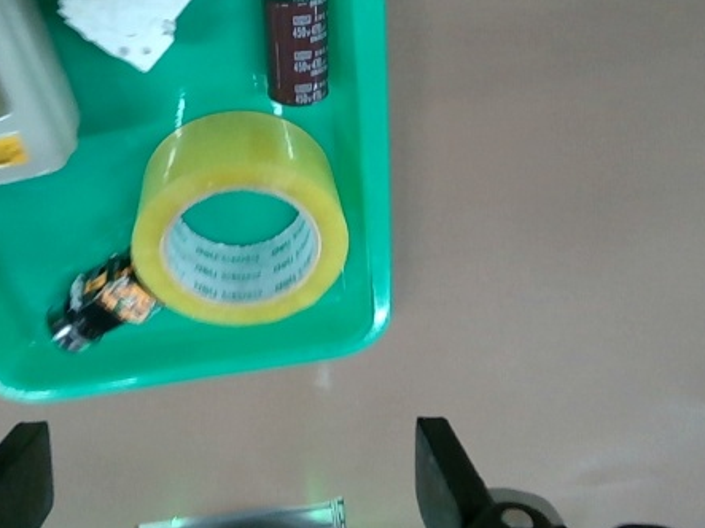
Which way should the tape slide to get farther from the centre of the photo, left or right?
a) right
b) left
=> b
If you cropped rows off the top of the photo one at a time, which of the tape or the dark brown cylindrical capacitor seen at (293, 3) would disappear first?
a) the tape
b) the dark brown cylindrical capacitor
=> b
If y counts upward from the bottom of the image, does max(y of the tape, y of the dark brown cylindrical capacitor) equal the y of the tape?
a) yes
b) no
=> b
